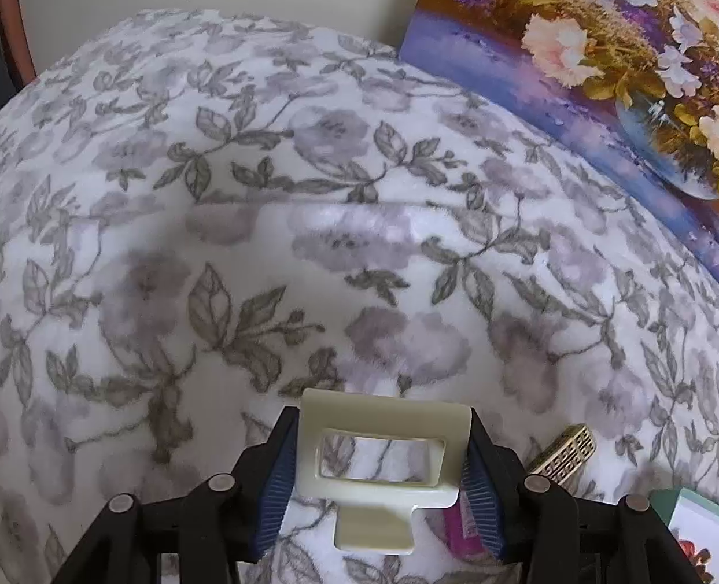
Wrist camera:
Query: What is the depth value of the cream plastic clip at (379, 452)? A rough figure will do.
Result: 17 cm
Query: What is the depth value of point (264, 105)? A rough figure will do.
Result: 27 cm
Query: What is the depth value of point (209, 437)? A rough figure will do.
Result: 16 cm
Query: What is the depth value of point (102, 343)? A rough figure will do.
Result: 17 cm
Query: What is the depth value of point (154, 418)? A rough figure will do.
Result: 16 cm
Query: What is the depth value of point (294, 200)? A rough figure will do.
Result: 23 cm
